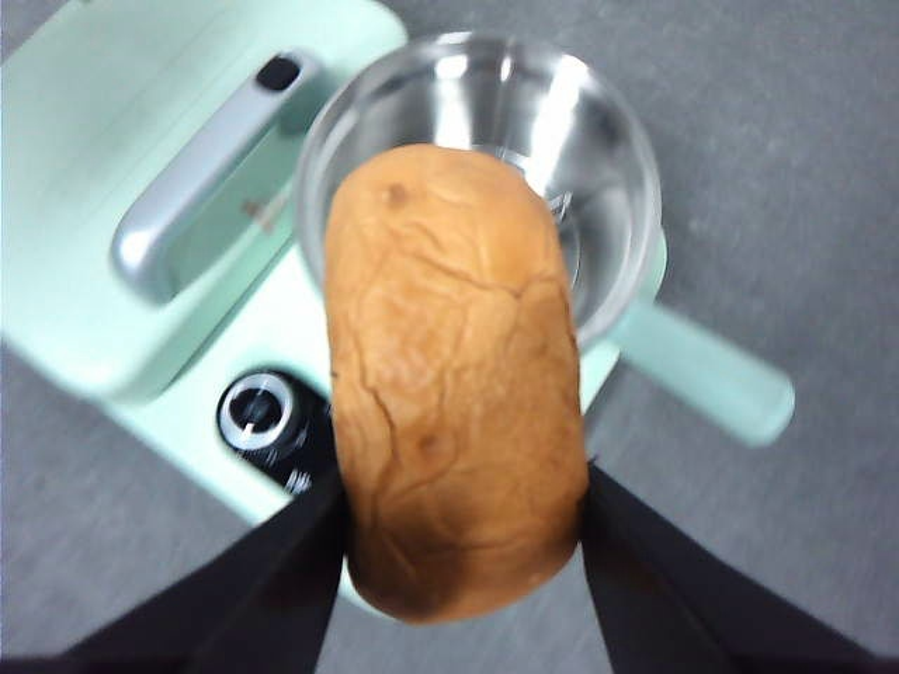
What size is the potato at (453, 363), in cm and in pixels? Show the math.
Physical size ≈ 8.1 cm
Edges: (438, 147), (472, 616)
Size in pixels = sqrt((472 - 438)^2 + (616 - 147)^2) = 470 px
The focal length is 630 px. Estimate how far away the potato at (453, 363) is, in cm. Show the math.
Depth = focal length * physical size / size in pixels = 630 * 8.1 / 470 = 10.9 cm
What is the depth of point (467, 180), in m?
0.11
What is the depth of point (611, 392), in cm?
39.1
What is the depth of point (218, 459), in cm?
31.7
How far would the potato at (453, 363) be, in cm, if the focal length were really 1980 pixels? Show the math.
Depth = focal length * physical size / size in pixels = 1980 * 8.1 / 470 = 34.1 cm
